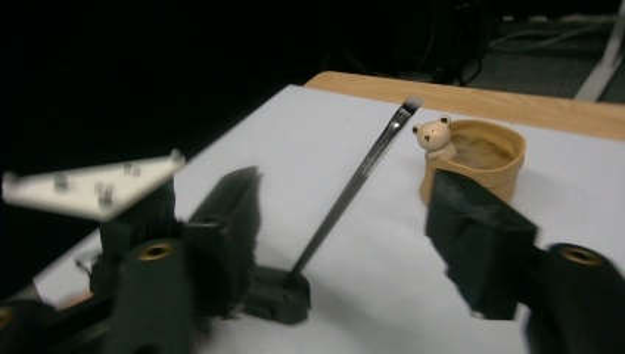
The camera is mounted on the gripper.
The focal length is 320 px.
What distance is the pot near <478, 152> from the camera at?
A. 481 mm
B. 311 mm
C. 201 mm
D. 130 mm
B

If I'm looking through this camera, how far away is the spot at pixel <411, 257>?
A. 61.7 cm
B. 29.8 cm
B

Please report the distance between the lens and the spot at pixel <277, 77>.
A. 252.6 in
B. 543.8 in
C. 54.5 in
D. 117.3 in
C

